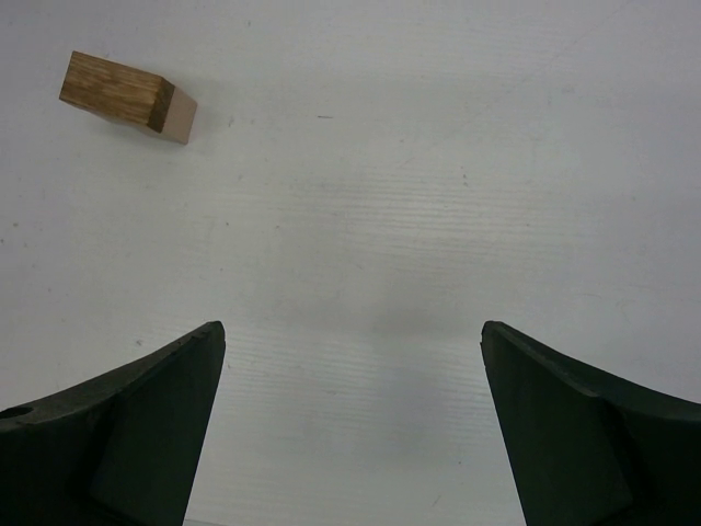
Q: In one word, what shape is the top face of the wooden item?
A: Rectangular
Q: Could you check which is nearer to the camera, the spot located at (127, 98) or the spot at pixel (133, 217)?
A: The spot located at (127, 98)
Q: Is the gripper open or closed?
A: It is open
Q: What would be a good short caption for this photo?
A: A gripper's two dark fingers over a pale surface, with a small brown block near one corner.
